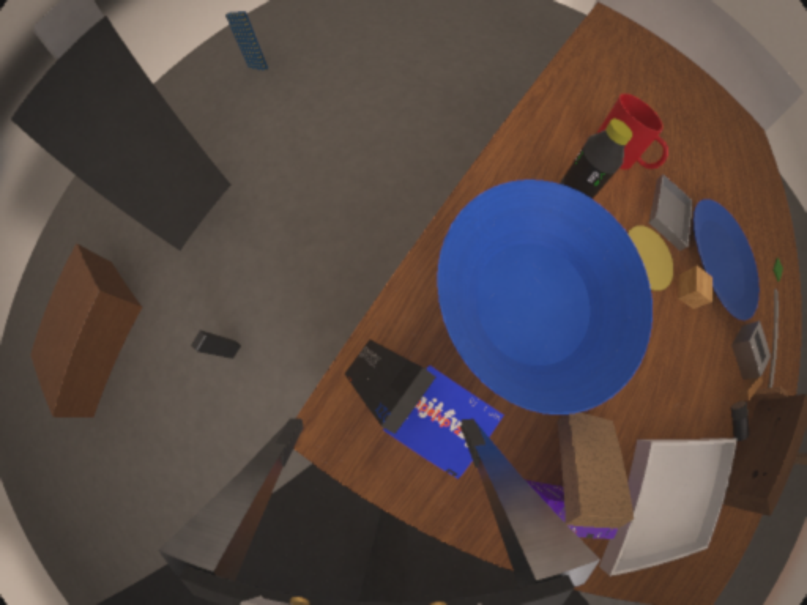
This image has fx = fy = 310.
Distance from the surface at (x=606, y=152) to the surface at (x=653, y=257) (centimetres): 19.0
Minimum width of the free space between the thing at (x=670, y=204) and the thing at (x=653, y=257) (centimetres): 1.2
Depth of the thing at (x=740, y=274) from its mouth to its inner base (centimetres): 1.9
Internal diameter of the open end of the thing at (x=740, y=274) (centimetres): 23.3
